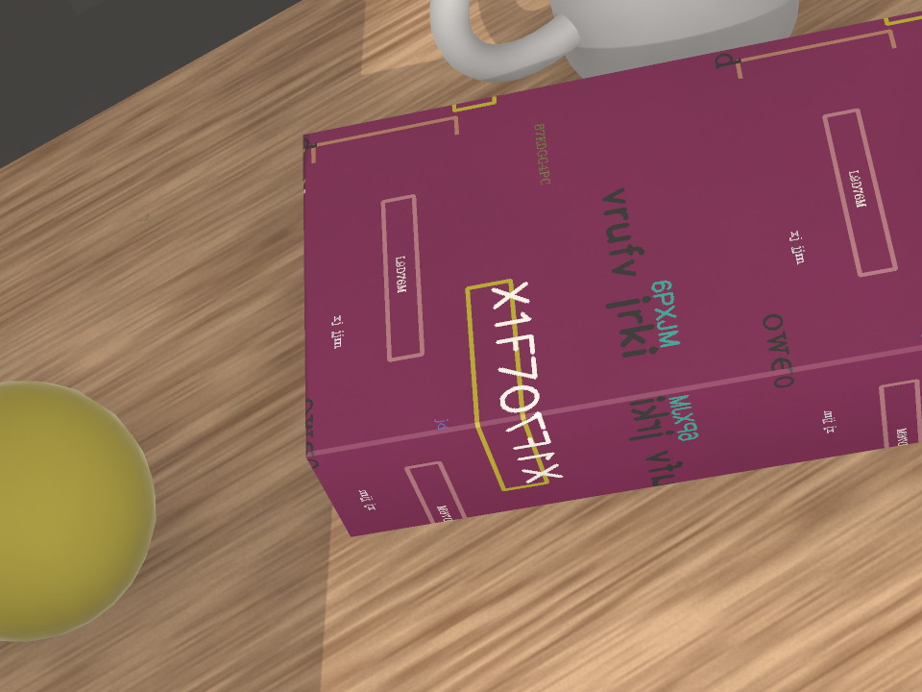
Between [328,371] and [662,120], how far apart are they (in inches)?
3.97

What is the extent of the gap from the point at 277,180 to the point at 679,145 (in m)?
0.128

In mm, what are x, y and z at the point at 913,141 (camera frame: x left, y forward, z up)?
(-104, 439, 47)

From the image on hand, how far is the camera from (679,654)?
42.2 cm

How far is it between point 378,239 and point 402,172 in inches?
0.82

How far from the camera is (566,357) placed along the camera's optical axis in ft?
1.400

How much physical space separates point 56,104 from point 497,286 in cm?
142.0

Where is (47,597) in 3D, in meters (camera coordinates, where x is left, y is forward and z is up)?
(0.092, 0.428, -0.056)

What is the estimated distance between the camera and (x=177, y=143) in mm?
547

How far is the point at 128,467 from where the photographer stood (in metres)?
0.440

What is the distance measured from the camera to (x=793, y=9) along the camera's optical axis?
51.6 cm

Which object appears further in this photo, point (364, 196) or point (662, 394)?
point (364, 196)

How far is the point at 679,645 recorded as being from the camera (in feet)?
1.390

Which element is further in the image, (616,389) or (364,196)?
(364,196)

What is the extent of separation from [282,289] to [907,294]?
17.1cm

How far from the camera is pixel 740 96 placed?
1.504ft

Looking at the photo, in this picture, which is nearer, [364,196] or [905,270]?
[905,270]

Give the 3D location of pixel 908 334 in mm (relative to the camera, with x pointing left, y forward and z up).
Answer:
(-96, 410, 2)

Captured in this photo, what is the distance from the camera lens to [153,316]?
1.682 feet

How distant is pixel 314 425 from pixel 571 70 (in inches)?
5.87

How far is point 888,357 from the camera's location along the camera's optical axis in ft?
1.343
